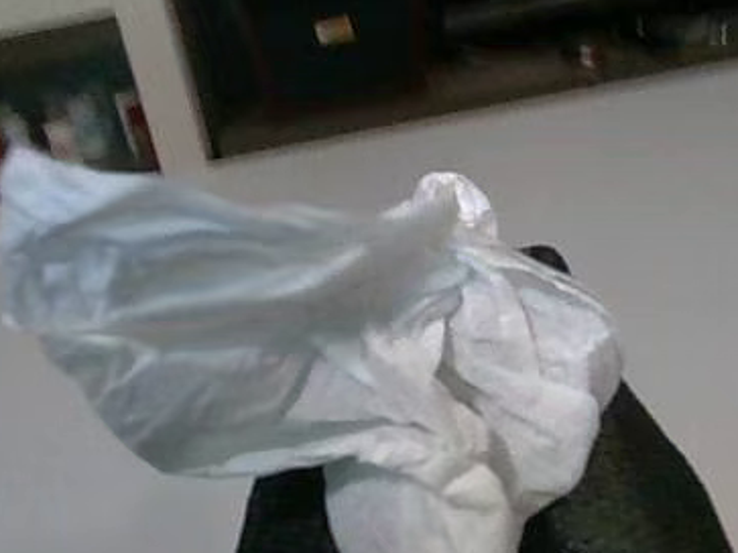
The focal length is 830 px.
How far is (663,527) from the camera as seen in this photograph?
0.06 m

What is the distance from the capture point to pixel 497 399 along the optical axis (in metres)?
0.07

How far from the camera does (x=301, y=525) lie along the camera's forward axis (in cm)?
6.4

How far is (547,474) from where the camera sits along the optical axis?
2.52 inches

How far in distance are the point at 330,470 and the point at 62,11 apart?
3.216 feet

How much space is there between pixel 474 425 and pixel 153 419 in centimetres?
2.6

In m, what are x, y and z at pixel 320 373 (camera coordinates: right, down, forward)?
(-0.004, 0.008, 0.067)

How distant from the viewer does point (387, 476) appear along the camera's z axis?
0.206 feet

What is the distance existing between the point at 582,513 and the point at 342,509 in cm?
1.8

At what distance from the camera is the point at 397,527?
0.06 meters

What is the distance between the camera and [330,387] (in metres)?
0.07

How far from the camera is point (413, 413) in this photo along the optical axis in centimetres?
6.5

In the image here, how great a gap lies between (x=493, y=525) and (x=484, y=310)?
0.02 m

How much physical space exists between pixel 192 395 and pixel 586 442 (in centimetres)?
3.1

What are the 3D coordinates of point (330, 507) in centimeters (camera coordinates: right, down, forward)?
(-0.3, 1.7, 6.3)

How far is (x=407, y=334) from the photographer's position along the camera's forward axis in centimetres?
6.8

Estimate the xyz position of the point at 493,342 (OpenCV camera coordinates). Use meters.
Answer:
(0.010, 0.005, 0.068)
